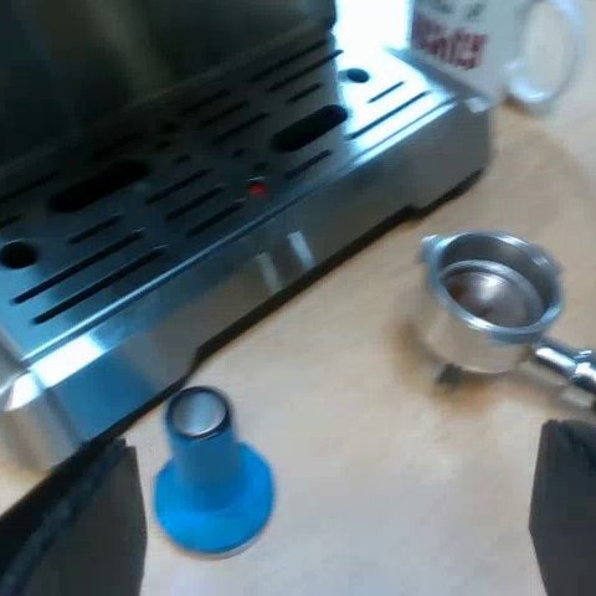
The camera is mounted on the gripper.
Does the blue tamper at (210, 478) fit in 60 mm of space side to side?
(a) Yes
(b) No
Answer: a
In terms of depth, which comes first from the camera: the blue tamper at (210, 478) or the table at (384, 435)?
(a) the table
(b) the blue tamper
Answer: b
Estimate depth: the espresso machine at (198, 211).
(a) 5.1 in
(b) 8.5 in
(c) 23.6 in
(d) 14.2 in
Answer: d
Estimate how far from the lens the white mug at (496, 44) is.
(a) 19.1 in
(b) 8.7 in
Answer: a
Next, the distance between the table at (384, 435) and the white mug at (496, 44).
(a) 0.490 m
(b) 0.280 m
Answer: b
